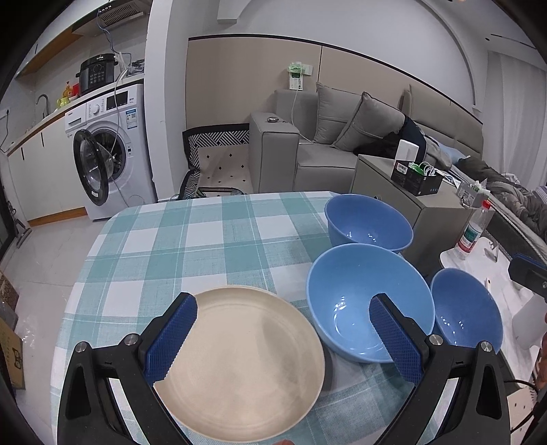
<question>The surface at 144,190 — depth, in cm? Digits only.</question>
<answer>109.3</answer>
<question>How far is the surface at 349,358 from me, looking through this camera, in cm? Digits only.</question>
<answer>18.3</answer>
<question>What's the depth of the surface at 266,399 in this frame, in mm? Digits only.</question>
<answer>189</answer>
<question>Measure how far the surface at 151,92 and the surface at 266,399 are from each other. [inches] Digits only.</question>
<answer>52.2</answer>
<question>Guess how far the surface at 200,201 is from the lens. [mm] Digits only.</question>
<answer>508</answer>
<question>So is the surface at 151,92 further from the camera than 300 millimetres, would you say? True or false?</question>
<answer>true</answer>
